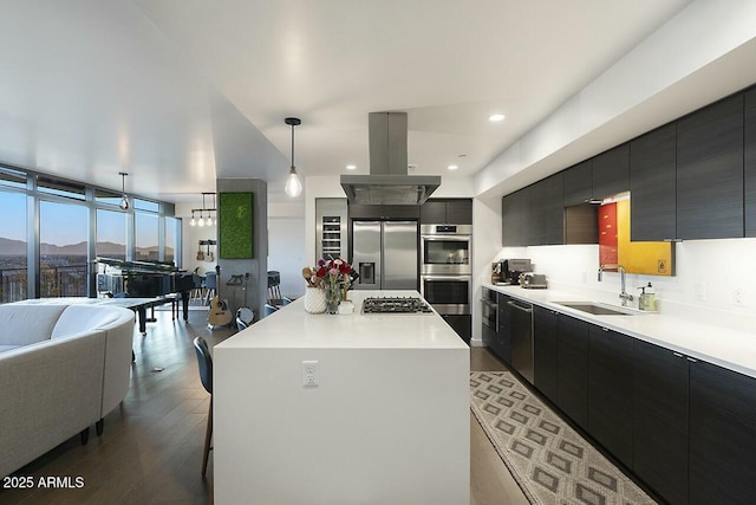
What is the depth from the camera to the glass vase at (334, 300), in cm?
250.8
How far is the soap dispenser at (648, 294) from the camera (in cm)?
261.1
